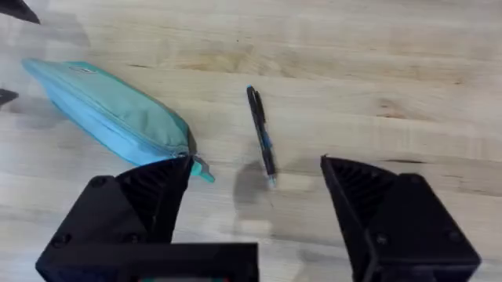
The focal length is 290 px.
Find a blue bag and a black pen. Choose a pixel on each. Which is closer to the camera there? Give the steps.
Blue bag: at (129, 121), depth ≈ 33.4 cm
Black pen: at (253, 95), depth ≈ 40.8 cm
Depths: 33.4 < 40.8
Closer: blue bag
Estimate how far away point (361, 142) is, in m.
0.395
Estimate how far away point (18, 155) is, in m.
0.429
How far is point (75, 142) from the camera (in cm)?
42.5
